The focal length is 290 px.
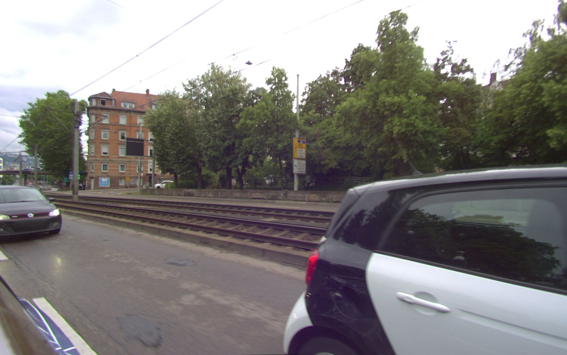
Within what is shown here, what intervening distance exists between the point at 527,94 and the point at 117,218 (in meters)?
19.5

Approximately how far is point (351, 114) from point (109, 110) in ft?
198

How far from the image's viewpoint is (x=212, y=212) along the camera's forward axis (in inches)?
495

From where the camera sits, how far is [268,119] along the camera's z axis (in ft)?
86.6

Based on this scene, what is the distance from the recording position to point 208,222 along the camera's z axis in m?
10.1

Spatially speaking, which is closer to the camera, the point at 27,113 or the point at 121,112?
the point at 121,112

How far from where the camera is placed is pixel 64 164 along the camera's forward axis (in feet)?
240

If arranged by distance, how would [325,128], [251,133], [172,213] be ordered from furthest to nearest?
[325,128] → [251,133] → [172,213]

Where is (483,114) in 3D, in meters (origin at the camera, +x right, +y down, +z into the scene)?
(14.14, -4.20, 20.40)

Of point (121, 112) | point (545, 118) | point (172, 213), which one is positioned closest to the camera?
point (172, 213)

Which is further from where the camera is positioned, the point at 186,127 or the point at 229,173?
the point at 186,127

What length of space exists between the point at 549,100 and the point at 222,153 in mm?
23643

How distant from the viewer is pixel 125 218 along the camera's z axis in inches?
394

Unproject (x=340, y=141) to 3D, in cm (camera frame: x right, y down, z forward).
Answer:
(546, -303, 2624)

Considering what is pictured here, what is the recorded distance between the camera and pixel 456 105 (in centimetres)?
1895

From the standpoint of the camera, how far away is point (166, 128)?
35431 mm

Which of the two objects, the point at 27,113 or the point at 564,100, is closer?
the point at 564,100

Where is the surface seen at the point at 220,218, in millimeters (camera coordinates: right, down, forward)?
(-2103, 1437, 10503)

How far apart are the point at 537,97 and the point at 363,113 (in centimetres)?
886

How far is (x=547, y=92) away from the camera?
1456cm

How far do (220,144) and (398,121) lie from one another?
54.5 feet

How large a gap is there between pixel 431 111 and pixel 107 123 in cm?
6392

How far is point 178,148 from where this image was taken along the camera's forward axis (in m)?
35.5
